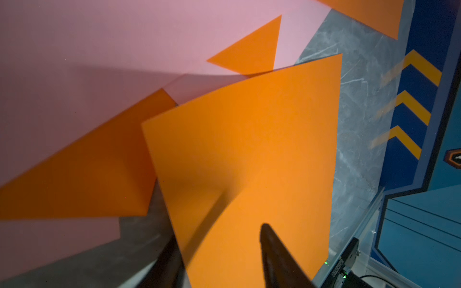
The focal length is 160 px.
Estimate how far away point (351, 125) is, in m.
0.227
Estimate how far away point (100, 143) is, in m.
0.066
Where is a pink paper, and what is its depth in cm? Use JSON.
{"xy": [36, 243], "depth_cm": 6.1}
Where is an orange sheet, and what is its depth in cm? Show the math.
Pixel: (96, 179)
Opposite edges: (75, 141), (121, 216)
Span in pixels = √((121 - 75)² + (216 - 141)²) = 88 px
Actual span ≈ 3.7 cm
Distance from the camera = focal length · actual span / span in pixels = 160 · 3.7 / 88 = 6.7 cm
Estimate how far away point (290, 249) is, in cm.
18.4
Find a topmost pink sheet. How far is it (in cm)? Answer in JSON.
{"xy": [88, 55], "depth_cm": 5.8}
